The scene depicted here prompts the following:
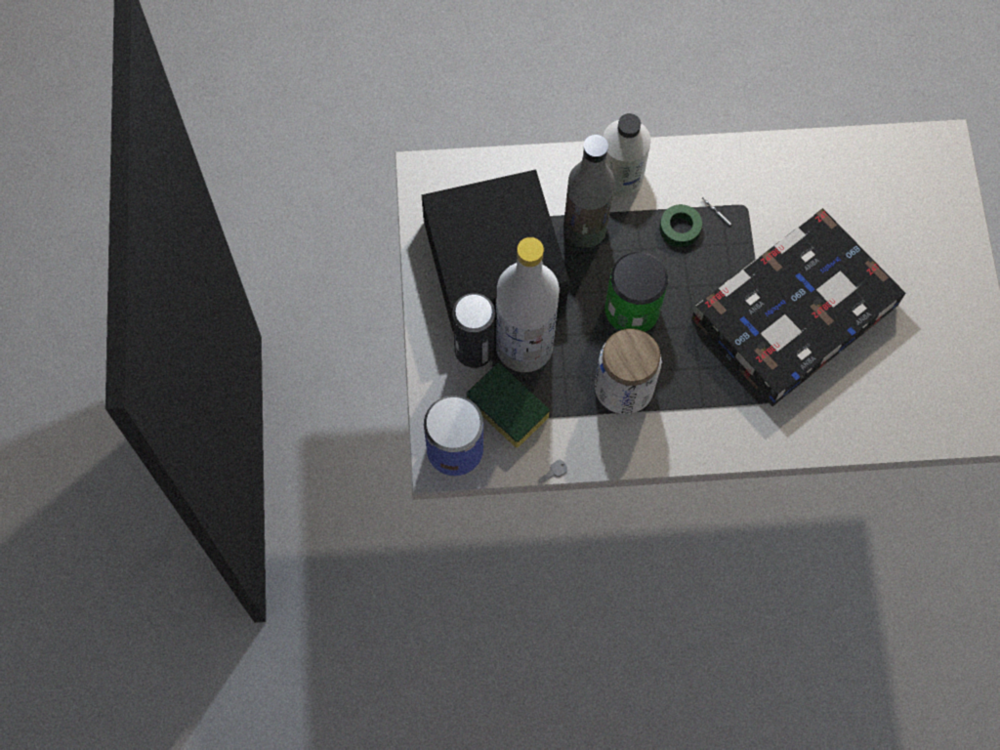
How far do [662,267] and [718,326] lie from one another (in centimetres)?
11.5

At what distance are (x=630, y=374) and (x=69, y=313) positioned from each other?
129.4 centimetres

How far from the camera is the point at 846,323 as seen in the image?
2034mm

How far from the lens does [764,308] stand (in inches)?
80.36

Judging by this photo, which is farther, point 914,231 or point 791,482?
point 791,482

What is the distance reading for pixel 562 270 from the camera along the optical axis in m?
2.02

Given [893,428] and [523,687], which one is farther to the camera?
[523,687]

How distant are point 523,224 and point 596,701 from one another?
92.0cm

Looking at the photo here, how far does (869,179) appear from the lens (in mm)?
2165

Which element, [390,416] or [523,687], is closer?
[523,687]

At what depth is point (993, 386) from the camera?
205.8cm

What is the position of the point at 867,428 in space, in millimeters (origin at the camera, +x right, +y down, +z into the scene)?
(483, 70, 2036)

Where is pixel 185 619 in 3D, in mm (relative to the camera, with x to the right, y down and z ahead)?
(-532, 413, 2617)

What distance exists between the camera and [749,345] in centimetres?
202.2

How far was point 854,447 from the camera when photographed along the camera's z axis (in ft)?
6.65

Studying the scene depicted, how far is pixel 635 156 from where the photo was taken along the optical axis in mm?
2054

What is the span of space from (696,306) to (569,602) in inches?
30.38
